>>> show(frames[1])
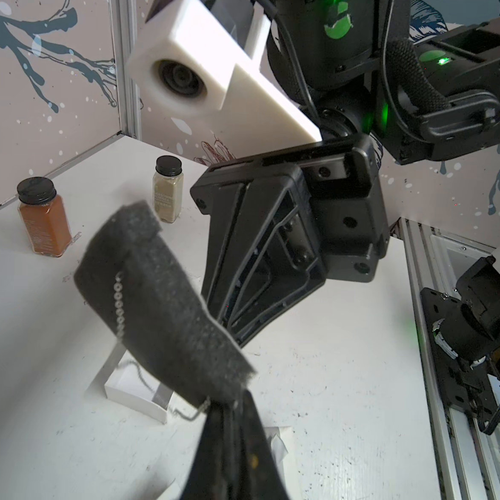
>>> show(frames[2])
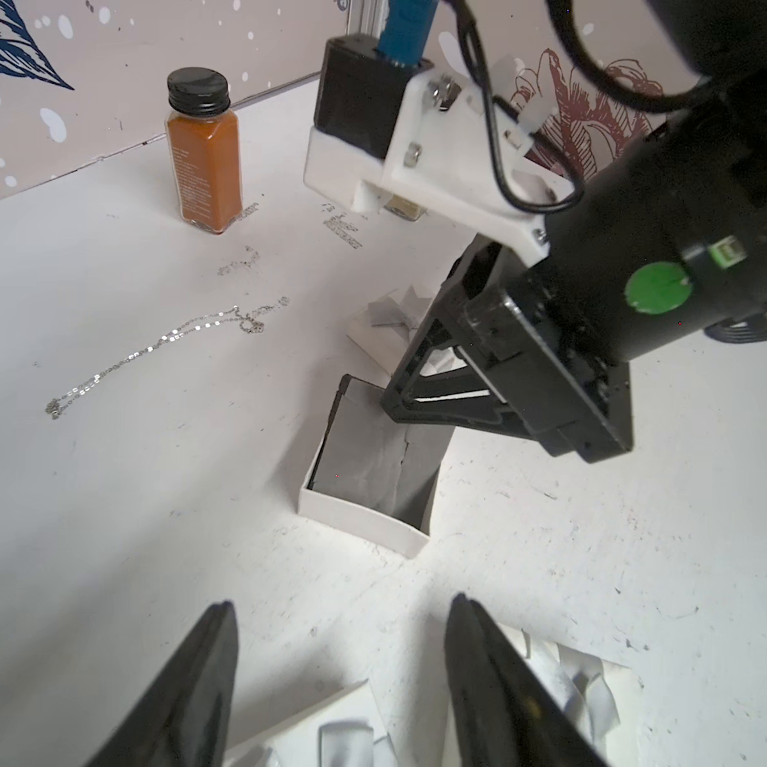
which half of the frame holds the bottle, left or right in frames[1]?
left
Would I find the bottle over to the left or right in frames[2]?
left
